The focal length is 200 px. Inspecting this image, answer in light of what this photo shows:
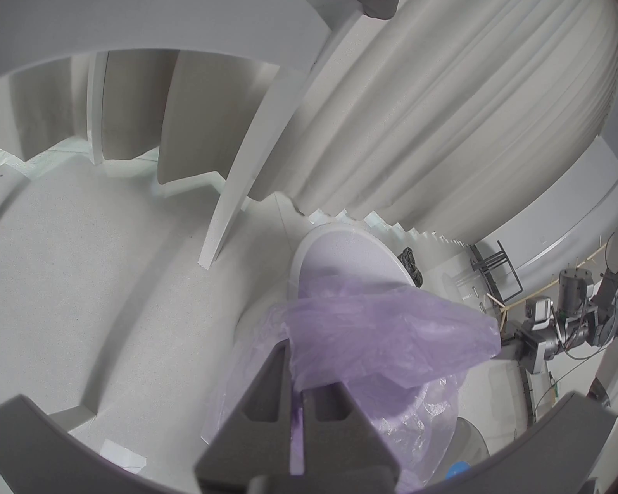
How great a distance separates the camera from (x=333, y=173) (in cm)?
53.5

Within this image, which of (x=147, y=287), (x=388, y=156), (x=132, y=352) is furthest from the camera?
(x=388, y=156)

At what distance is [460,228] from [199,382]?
174.7 cm

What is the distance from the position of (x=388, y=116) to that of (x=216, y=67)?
367mm

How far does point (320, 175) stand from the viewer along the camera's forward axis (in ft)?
1.603

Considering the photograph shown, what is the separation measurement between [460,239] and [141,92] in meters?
2.280

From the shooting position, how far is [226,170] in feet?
1.432

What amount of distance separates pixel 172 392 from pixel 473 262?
8.908 ft

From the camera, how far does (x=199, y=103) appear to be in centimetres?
28.4

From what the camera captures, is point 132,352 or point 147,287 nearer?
point 132,352

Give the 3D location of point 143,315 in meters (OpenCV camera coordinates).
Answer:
(-0.263, 0.114, 0.250)

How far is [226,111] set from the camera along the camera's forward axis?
341mm

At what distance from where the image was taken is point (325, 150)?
17.27 inches

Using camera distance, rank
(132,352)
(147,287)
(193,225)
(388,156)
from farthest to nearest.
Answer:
1. (388,156)
2. (193,225)
3. (147,287)
4. (132,352)

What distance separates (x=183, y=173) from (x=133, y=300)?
309 millimetres

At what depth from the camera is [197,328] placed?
0.297m

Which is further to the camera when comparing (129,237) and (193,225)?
(193,225)

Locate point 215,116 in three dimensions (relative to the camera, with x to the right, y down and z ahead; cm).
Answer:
(-19.0, -27.2, 34.0)

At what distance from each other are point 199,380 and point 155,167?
0.488 meters

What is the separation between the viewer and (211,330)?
12.19 inches

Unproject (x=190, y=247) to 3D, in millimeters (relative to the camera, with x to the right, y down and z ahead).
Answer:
(-240, 3, 367)

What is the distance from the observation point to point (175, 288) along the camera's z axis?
0.308 metres

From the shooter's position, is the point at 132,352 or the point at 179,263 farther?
the point at 179,263
